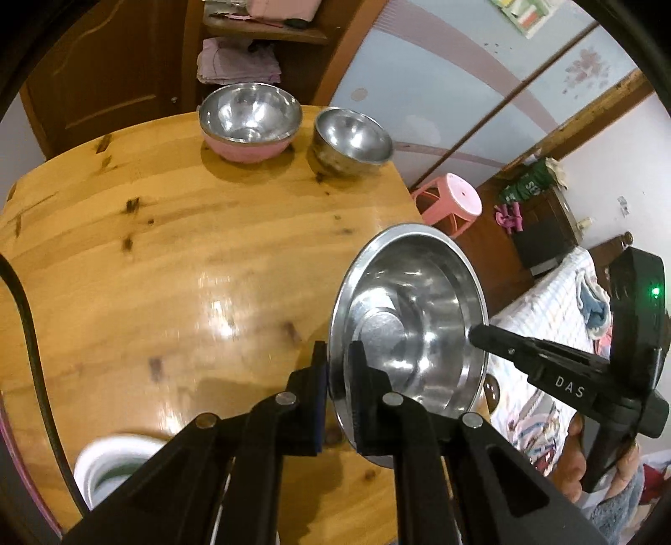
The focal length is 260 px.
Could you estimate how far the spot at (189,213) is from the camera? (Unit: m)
Looking through the camera, the spot at (189,213) is about 0.241 m away.
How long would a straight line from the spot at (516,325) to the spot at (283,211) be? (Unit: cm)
distance from the spot at (516,325) to the spot at (283,211) is roughly 85.8 cm
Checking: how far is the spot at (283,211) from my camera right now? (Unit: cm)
From the viewpoint of this photo, the spot at (283,211) is 28.3 cm away.
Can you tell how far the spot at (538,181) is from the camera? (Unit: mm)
The range from the camera to the spot at (538,181) is 1500 mm.
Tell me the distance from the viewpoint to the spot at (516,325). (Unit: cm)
The spot at (516,325) appears at a camera distance of 73.4 cm.
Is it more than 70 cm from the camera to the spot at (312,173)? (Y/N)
N
